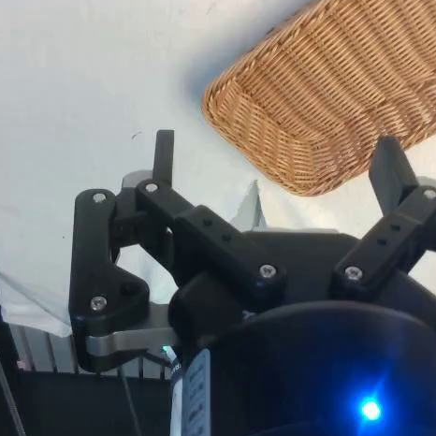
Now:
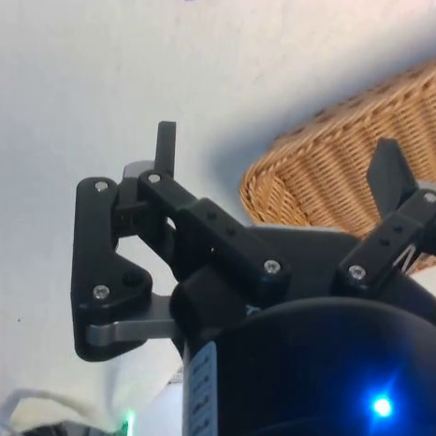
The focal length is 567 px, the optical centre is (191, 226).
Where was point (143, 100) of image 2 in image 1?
[118, 41]
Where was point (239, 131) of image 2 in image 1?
[205, 56]
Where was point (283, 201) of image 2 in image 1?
[253, 114]
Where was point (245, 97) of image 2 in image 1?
[203, 26]
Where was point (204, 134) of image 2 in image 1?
[176, 62]
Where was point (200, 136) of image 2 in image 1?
[173, 65]
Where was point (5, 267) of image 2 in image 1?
[41, 194]
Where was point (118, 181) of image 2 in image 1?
[114, 113]
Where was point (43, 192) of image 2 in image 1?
[56, 129]
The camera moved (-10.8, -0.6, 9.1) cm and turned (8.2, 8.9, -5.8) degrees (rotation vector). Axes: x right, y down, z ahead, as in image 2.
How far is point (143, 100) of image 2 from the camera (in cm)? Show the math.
In image 1: (118, 41)
Lens distortion: small
Without the rotation = (118, 41) rotated by (-8.2, -8.9, 5.8) degrees = (46, 113)
Disparity in x = 46 - 143 = -97 px
Pixels from centre = 46 - 191 = -145 px
Depth = (focal length · move right - pixels from centre · move ahead) / disparity = (567 · (-10.8) - (-145) · 9.1) / (-97) = (-6123.6 - (-1319.5)) / (-97) = -4804.1 / (-97) = 49.5 cm
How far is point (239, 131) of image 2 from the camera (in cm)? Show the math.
In image 1: (205, 56)
Lens distortion: small
Without the rotation = (205, 56) rotated by (-8.2, -8.9, 5.8) degrees = (130, 138)
Disparity in x = 130 - 239 = -109 px
Pixels from centre = 130 - 191 = -61 px
Depth = (focal length · move right - pixels from centre · move ahead) / disparity = (567 · (-10.8) - (-61) · 9.1) / (-109) = (-6123.6 - (-555.1)) / (-109) = -5568.5 / (-109) = 51.1 cm
